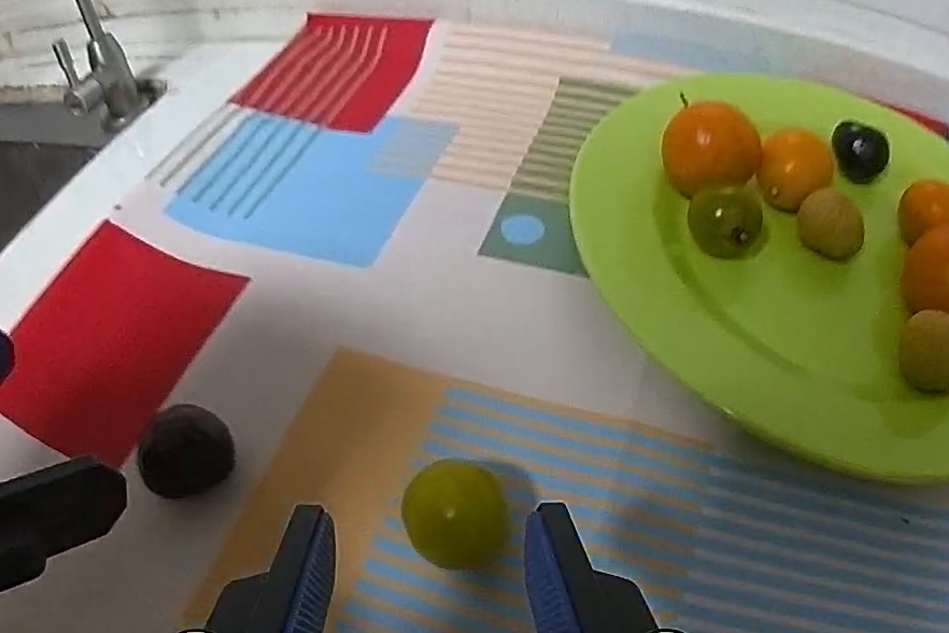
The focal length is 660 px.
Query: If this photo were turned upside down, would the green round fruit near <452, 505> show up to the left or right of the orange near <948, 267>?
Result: right
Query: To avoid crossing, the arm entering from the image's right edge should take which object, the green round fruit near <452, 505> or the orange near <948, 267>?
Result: the orange
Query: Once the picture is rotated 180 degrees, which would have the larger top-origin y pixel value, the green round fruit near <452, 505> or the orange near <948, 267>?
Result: the orange
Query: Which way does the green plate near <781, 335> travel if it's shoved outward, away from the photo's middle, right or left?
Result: right
